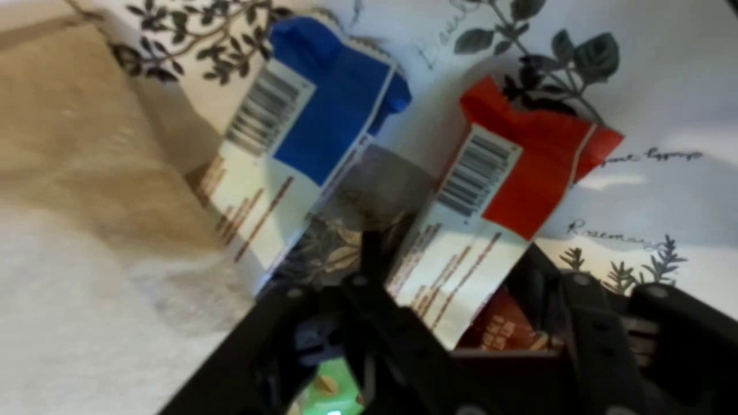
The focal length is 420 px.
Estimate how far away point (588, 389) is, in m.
0.075
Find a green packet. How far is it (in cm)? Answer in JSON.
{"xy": [331, 398], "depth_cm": 18.8}
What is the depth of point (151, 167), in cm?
12.1
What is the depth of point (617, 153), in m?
0.131
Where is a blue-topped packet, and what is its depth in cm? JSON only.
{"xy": [329, 88], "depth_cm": 12.4}
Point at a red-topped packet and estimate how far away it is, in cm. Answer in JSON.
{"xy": [528, 153], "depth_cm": 12.5}
